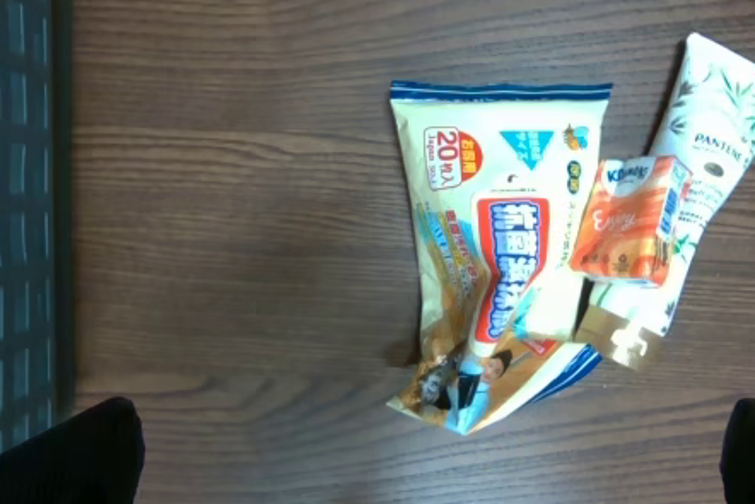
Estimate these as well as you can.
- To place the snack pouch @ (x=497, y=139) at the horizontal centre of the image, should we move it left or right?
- Left
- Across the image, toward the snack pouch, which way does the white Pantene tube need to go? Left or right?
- Left
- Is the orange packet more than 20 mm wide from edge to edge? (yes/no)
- Yes
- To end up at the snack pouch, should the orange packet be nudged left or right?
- Left
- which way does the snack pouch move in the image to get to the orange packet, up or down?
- Down
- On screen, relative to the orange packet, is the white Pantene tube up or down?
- Up
